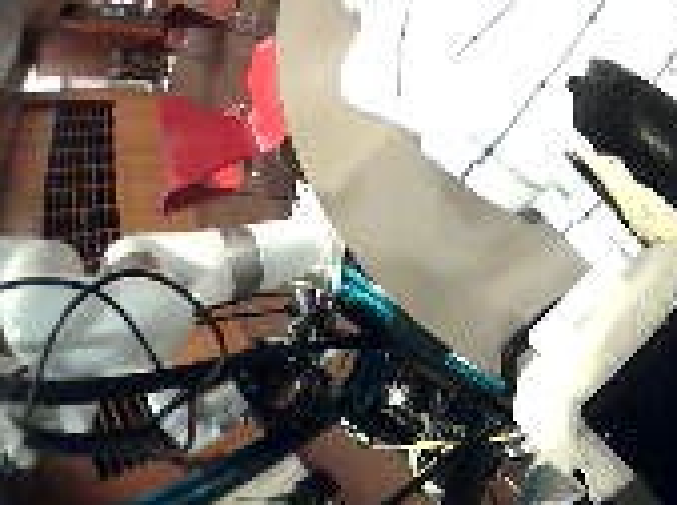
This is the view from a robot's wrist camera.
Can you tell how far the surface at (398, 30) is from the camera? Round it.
0.23 m.

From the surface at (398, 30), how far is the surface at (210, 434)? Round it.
0.63 m.

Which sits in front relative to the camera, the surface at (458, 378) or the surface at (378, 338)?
The surface at (458, 378).

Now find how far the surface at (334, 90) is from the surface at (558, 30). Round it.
0.26 m.

